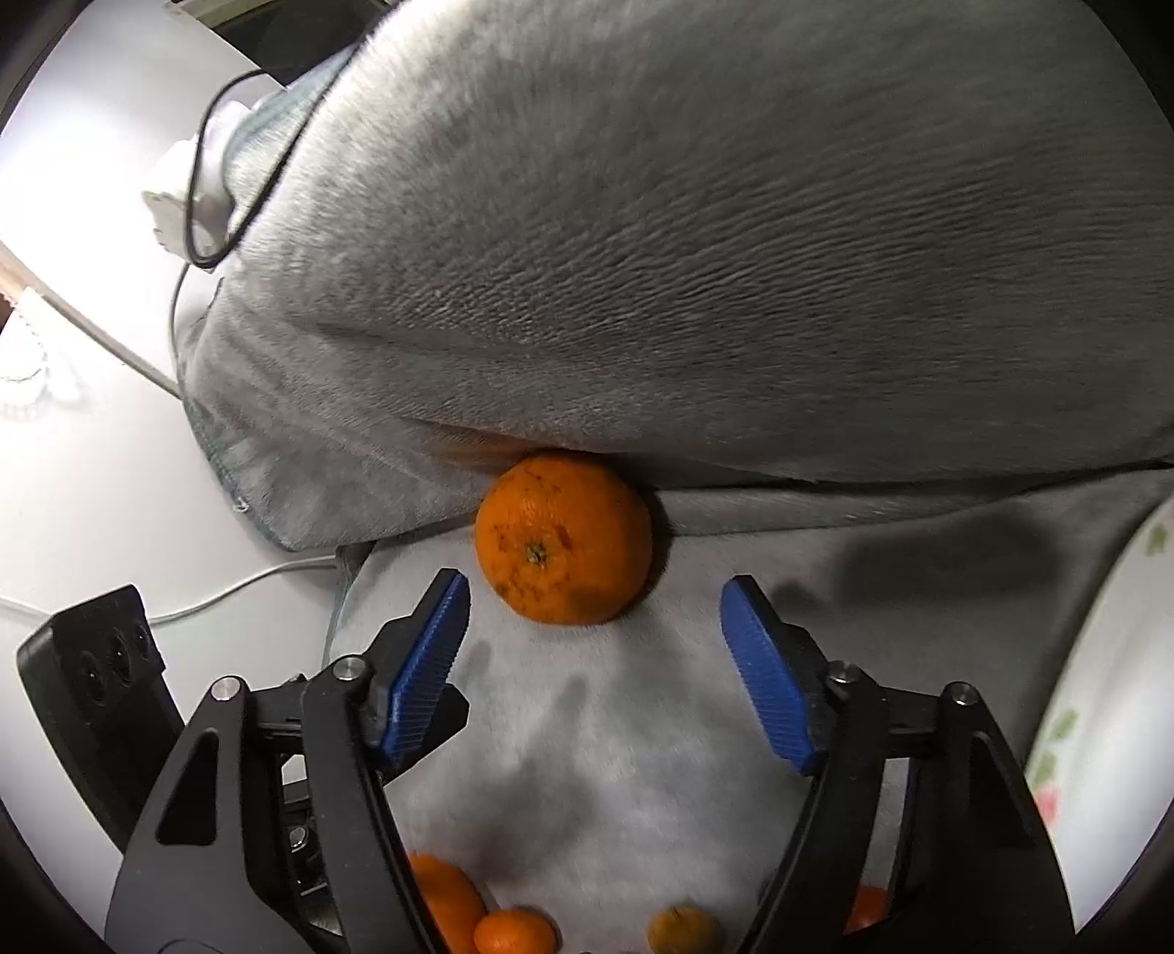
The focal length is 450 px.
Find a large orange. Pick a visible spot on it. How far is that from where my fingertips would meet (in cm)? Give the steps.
Where the fingertips would meet: at (593, 587), depth ~ 12.9 cm
Large orange: at (560, 534), depth ~ 16.2 cm
Forward = object depth - fingertip depth = 16.2 - 12.9 = 3.3 cm
Right of the fingertips ~ -1.2 cm
Down from the fingertips ~ -1.1 cm
Total distance = sqrt(forward**2 + right**2 + down**2) = sqrt(3.3**2 + (-1.2)**2 + (-1.1)**2) = 3.7 cm
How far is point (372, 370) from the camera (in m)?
0.126
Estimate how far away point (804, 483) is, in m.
0.163
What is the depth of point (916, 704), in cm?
6.1
